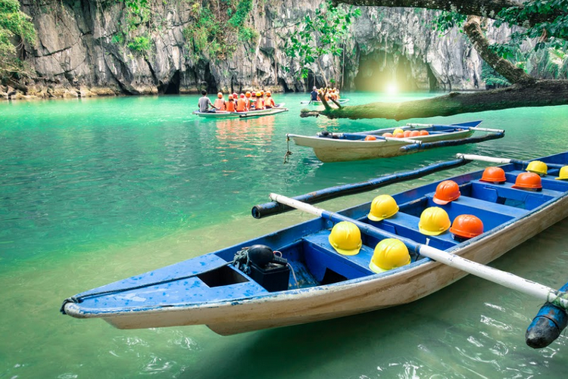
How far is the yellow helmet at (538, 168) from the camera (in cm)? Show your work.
Opposite edges: (527, 165), (547, 170)
Real size ≈ 33.0 cm
Size in the image = √((547 − 527)² + (170 − 165)²) = 21 px
Focal length ≈ 390 px
Distance = focal length × real size / size in the image = 390 × 33.0 / 21 = 612.9 cm
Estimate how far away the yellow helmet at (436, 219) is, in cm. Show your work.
Opposite edges: (418, 222), (450, 222)
Real size ≈ 33.6 cm
Size in the image = 450 − 418 = 32 px
Distance = focal length × real size / size in the image = 390 × 33.6 / 32 = 409.5 cm
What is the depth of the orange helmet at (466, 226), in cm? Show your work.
Opposite edges: (449, 229), (483, 229)
Real size ≈ 33.4 cm
Size in the image = 483 − 449 = 34 px
Distance = focal length × real size / size in the image = 390 × 33.4 / 34 = 383.1 cm
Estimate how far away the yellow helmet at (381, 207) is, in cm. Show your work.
Opposite edges: (370, 207), (398, 207)
Real size ≈ 32.3 cm
Size in the image = 398 − 370 = 28 px
Distance = focal length × real size / size in the image = 390 × 32.3 / 28 = 449.9 cm
